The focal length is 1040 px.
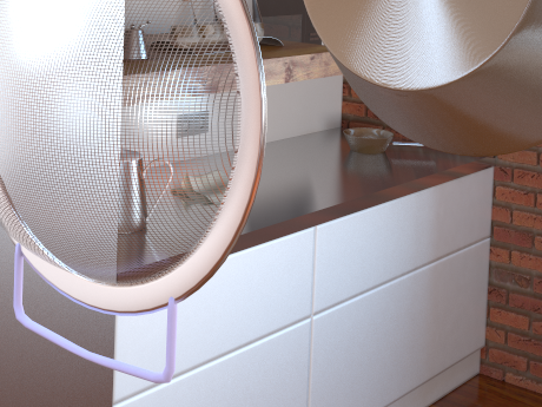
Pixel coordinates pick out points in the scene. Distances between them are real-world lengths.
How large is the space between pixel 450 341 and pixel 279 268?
3.86 feet

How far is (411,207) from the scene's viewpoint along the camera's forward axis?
3.61 metres

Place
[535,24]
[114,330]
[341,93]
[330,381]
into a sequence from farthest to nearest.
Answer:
1. [341,93]
2. [330,381]
3. [114,330]
4. [535,24]

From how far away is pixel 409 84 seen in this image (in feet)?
1.46

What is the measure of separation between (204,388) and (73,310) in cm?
58

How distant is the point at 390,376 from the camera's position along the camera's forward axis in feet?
12.1

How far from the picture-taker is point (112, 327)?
2.55 metres

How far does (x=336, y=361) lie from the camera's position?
3.40 meters

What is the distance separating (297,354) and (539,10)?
9.37 feet

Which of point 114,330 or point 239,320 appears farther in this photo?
point 239,320

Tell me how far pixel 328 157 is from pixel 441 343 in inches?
30.6

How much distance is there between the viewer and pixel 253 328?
3.02 m

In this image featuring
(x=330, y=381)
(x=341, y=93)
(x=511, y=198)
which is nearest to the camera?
(x=330, y=381)

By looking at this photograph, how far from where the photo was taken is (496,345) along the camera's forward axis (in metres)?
4.23

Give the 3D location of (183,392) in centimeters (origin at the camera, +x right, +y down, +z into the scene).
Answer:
(-23, 47, 283)

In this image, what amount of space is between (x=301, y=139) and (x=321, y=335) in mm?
1080

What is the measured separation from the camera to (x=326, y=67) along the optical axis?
317cm

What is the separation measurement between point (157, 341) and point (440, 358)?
1553 mm

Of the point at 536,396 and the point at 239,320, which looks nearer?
the point at 239,320

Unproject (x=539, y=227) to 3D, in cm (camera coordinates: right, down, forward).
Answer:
(100, 8, 401)

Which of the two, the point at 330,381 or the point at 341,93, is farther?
the point at 341,93

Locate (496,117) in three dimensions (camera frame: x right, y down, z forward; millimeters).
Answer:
(99, -38, 460)

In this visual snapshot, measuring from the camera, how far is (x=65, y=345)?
0.70 metres
